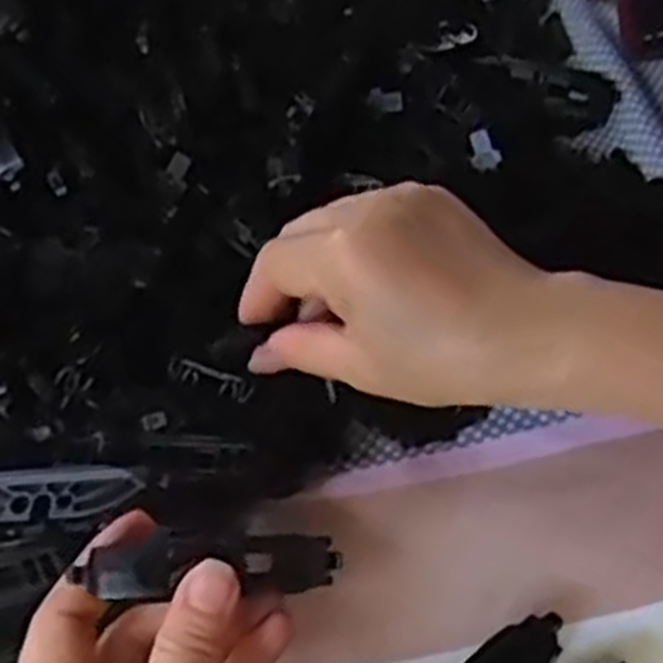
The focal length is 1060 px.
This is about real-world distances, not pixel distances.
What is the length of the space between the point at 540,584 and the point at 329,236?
0.145 m

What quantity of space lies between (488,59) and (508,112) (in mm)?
32

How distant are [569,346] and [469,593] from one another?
10.1 cm

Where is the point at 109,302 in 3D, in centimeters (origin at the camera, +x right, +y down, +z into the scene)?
(-8.5, -1.0, 42.3)

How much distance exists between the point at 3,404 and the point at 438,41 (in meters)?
0.270

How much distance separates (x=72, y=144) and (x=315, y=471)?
0.170 metres

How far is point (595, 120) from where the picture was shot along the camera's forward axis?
0.529 meters

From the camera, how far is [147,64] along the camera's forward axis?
47.4 cm

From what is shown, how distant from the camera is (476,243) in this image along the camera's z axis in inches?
14.13

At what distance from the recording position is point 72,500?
37.5 cm

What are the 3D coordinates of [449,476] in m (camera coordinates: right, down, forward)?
(0.046, 0.056, 0.407)

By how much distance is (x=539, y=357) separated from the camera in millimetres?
345

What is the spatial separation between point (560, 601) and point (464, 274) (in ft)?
0.406

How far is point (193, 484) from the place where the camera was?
15.03 inches

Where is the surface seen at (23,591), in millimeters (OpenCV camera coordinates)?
(-106, 91, 376)

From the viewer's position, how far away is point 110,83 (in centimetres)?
47.1

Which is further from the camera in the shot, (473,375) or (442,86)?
(442,86)

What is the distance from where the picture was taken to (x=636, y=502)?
38.6cm

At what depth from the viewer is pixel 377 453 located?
1.389ft
